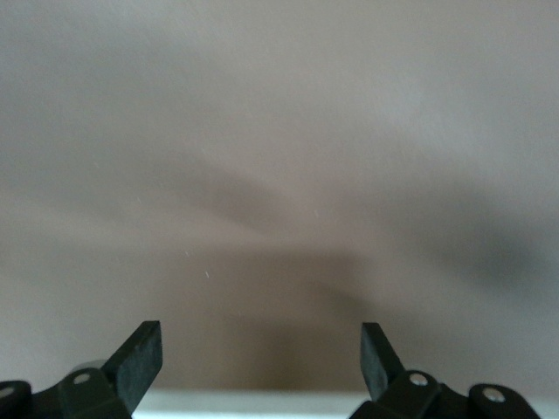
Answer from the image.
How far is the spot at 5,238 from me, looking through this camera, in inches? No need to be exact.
12 inches
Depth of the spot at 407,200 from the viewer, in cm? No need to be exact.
27 centimeters
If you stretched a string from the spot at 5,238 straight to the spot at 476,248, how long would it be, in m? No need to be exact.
0.40 meters
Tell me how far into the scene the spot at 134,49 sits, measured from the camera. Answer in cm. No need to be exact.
24 centimeters
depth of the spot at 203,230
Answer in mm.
285 millimeters
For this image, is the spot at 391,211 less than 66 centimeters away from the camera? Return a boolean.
True
